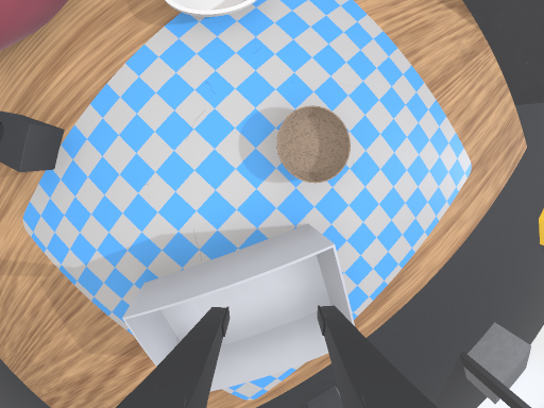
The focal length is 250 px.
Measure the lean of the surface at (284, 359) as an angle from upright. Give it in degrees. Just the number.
0
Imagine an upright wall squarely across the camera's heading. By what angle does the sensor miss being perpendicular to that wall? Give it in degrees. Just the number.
13
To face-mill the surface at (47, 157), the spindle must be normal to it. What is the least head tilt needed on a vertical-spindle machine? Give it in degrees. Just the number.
90
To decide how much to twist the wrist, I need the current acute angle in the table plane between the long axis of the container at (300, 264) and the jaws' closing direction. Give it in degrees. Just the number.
18
